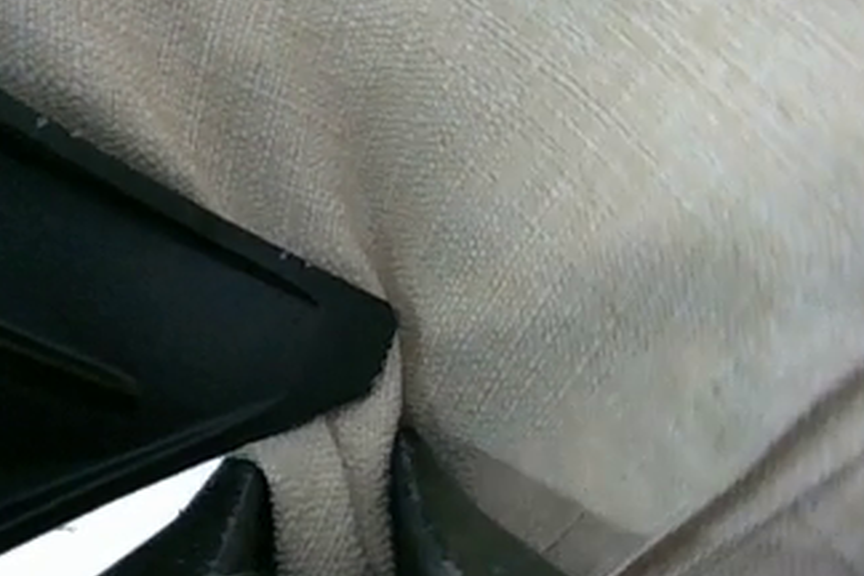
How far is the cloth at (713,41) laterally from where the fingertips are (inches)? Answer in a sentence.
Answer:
That's 1.6 inches to the right.
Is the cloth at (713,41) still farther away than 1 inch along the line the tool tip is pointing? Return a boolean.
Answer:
false
